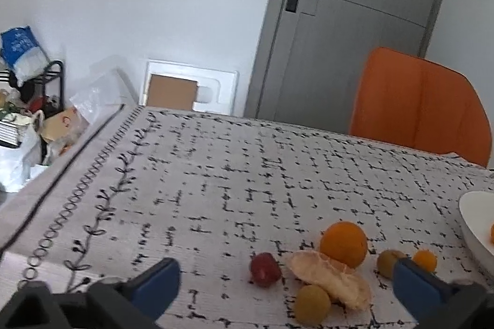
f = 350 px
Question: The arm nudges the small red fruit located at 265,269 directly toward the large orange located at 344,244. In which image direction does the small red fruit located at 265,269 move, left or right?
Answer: right

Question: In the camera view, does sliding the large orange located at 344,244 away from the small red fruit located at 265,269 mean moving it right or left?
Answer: right

